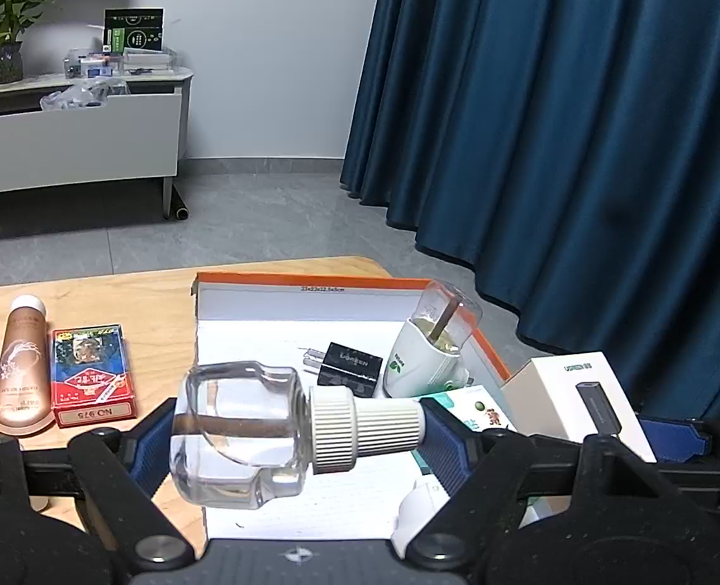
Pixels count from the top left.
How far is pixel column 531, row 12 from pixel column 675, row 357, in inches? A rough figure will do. 38 inches
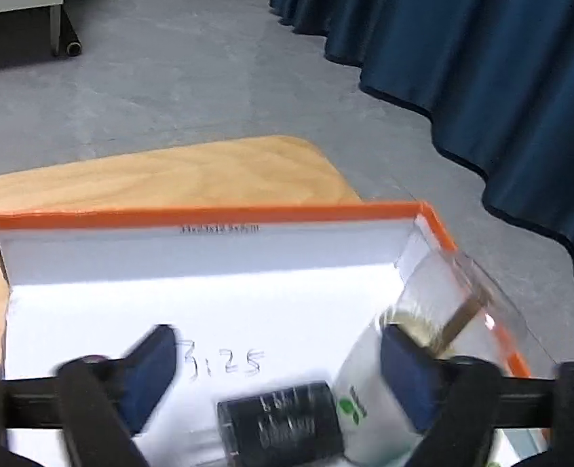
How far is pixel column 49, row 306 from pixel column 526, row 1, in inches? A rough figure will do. 41 inches
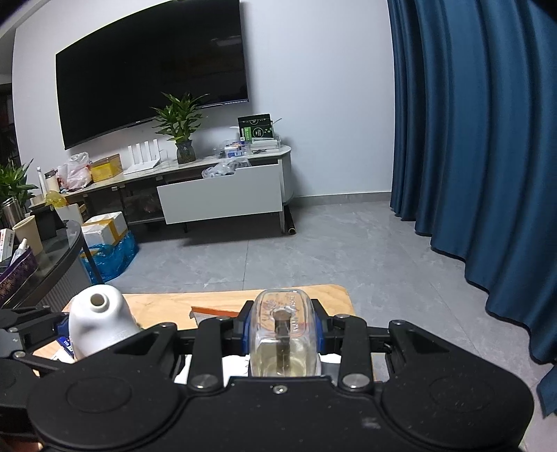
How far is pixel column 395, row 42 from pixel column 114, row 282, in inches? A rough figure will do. 81 inches
